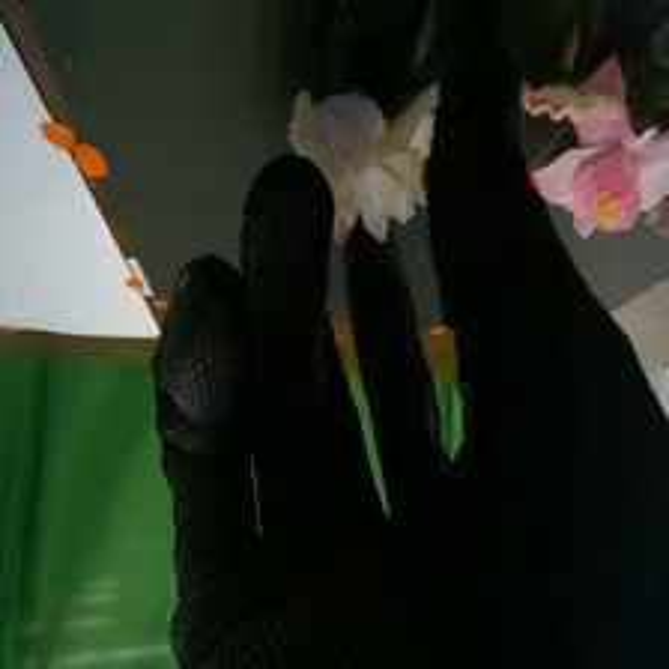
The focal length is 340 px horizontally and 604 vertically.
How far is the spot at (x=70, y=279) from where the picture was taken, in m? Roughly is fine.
0.25 m

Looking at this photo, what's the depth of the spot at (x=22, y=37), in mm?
128 mm

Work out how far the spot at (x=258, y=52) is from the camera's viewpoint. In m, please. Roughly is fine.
0.14 m

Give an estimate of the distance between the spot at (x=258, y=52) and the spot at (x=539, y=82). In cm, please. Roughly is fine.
12 cm

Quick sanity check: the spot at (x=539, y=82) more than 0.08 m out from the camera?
yes

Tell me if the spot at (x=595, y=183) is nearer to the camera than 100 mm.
no

